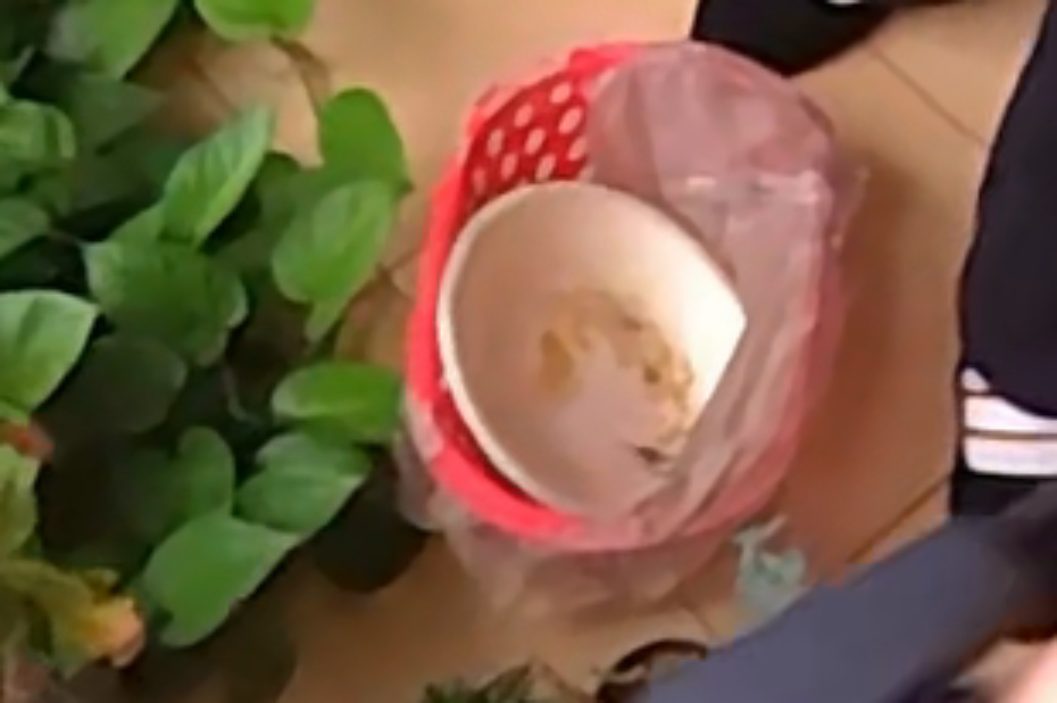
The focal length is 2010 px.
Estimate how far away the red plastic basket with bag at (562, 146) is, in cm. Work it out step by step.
Endpoints: (633, 40), (633, 609)
True span: about 29.0 cm
Apparent span = 609 - 40 = 569 px
Distance = focal length * true span / apparent span = 2010 * 29.0 / 569 = 102.4 cm
